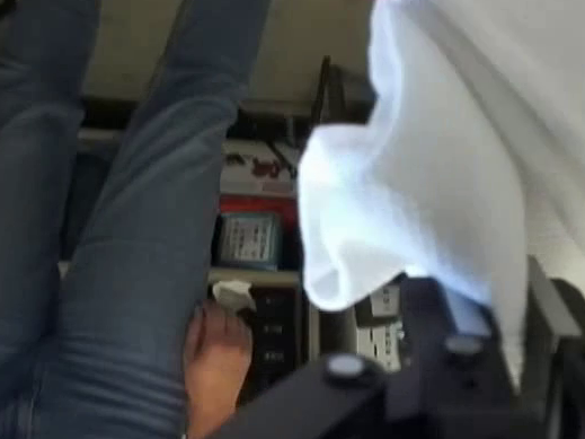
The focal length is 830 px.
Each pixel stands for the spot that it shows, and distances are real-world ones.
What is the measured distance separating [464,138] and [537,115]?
0.058 feet

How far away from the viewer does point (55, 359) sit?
1.028 metres

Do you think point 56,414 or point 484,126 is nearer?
point 484,126

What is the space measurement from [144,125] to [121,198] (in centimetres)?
10.6

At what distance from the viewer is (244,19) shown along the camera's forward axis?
1.257m

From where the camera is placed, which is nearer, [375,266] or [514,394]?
[514,394]

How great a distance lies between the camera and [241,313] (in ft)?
7.065

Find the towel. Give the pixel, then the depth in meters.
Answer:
(576, 5), 0.158 meters

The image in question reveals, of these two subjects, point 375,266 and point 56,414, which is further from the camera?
point 56,414

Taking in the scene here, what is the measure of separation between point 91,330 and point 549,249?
0.930 m

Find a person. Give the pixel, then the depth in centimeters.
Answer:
[59, 240], 112.3 centimeters

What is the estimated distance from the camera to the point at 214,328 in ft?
3.615

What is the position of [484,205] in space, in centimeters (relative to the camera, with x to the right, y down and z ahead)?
(3.6, -0.3, 15.2)

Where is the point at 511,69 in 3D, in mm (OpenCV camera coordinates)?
(41, -28, 155)

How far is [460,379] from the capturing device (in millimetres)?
119

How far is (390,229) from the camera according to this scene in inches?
6.15

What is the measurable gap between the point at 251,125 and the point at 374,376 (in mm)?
1997

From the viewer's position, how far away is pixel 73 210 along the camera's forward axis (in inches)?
49.41

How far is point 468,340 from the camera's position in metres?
0.129
